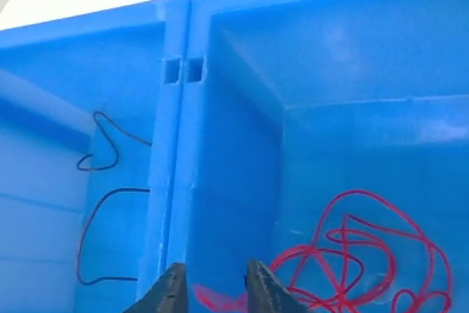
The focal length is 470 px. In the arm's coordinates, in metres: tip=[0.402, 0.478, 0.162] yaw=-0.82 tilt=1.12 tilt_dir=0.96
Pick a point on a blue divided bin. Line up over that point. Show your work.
Blue divided bin: at (13, 204)
Spot straight below the gripper: (309, 287)
Offset right in the image ≈ -0.171 m
Offset up in the image ≈ 0.051 m
Image right, in the arm's axes = (cos(yaw), sin(yaw)) = (cos(-0.82), sin(-0.82)) = (0.682, -0.731)
Image up, in the arm's axes = (-sin(yaw), cos(yaw)) = (0.731, 0.682)
Move = offset right · image right + offset up · image up = -0.171 · (0.682, -0.731) + 0.051 · (0.731, 0.682) = (-0.079, 0.160) m
Goal = tip + move = (0.402, 0.478) + (-0.079, 0.160) = (0.323, 0.638) m
Distance to move = √((-0.079)² + 0.160²) = 0.178 m
Lined up before moving (within 0.02 m)? 0.178 ≥ 0.02, so no
